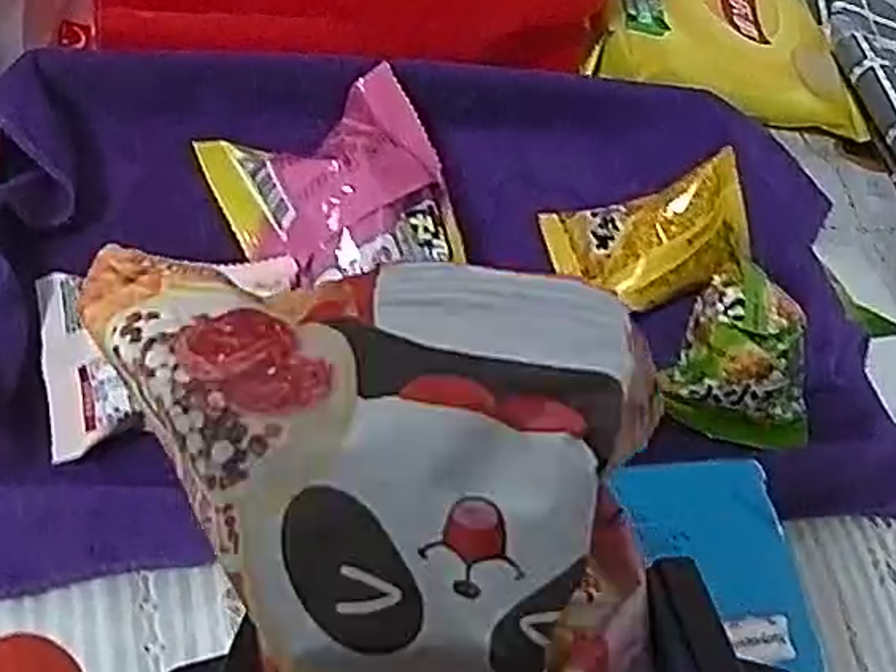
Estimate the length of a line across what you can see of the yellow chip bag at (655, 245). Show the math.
Actual span ≈ 4.3 cm
Endpoints: (639, 198), (674, 298)
Apparent span = √((674 − 639)² + (298 − 198)²) = 106 px
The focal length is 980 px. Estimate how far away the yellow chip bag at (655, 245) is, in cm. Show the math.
Depth = focal length × actual span ÷ apparent span = 980 × 4.3 ÷ 106 = 39.8 cm
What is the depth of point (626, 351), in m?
0.105
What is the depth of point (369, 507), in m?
0.089
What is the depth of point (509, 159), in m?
0.446
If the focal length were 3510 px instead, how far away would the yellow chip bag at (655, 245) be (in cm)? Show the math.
Depth = focal length × actual span ÷ apparent span = 3510 × 4.3 ÷ 106 = 142.4 cm
